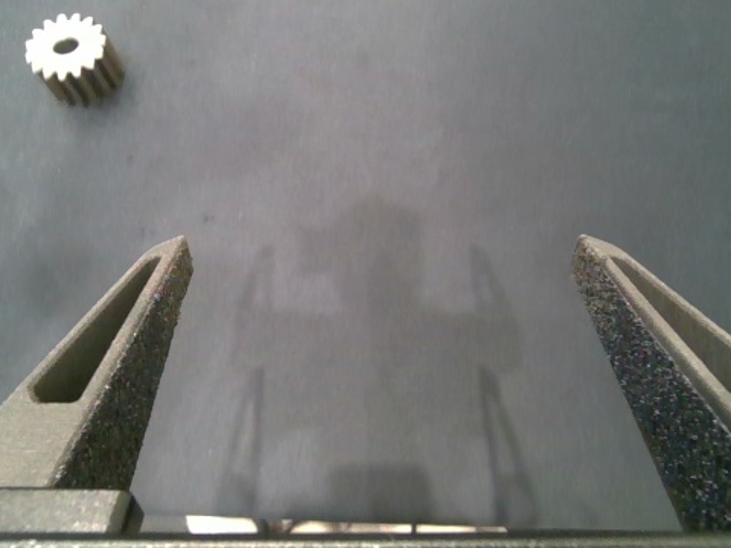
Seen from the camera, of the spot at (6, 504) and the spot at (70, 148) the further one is the spot at (70, 148).
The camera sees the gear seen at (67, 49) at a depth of 26.0 cm.
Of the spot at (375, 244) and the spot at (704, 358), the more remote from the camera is the spot at (375, 244).
